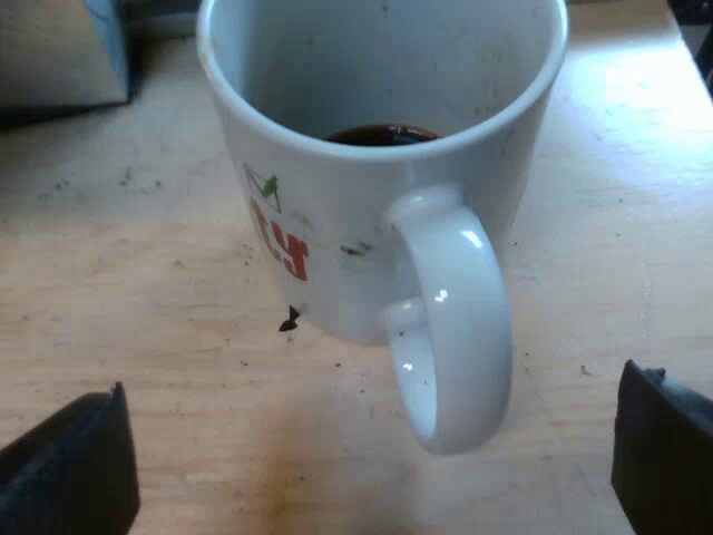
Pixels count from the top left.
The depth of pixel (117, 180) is 26cm.
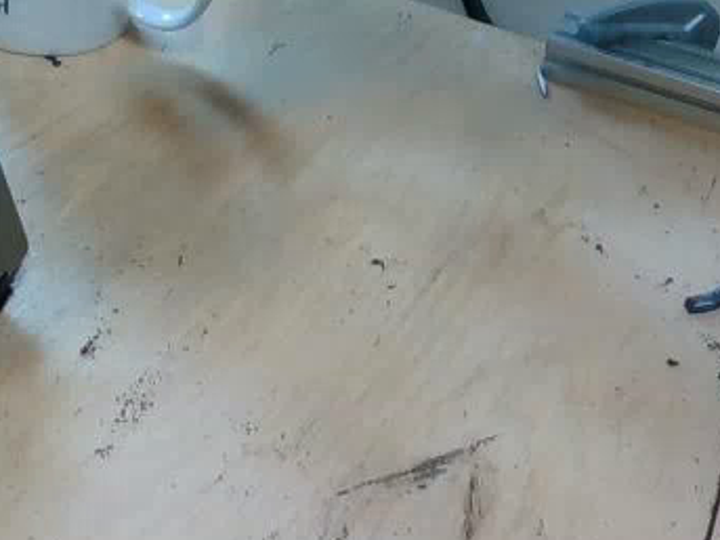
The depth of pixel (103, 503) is 38cm.
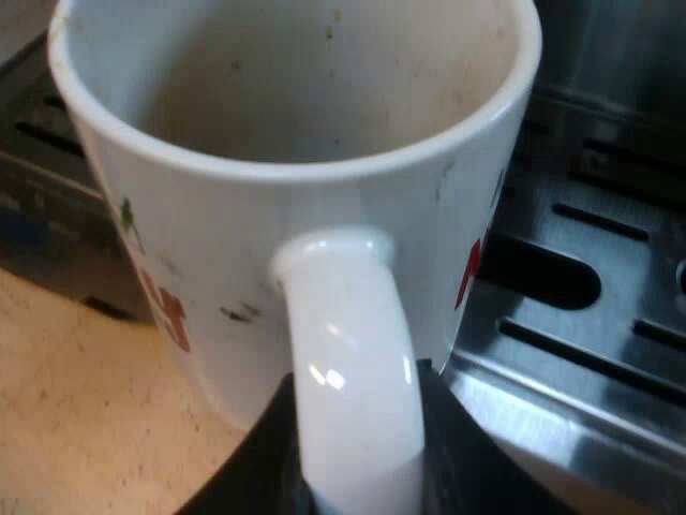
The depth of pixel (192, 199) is 10cm.
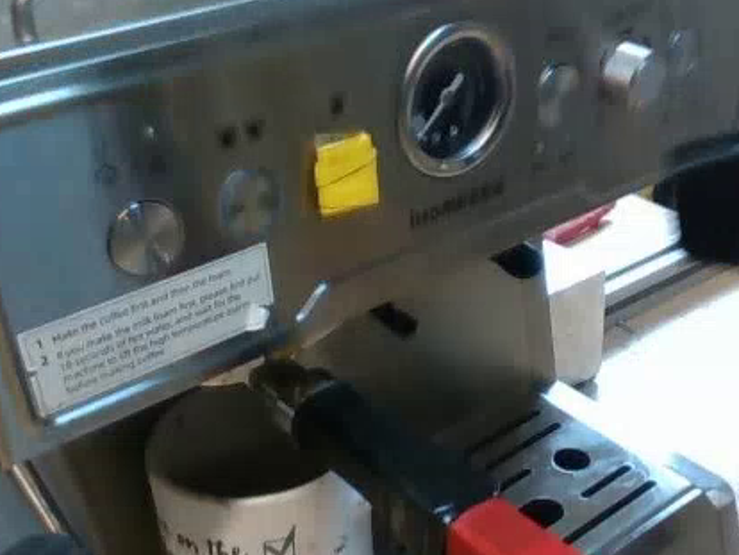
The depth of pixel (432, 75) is 32cm.
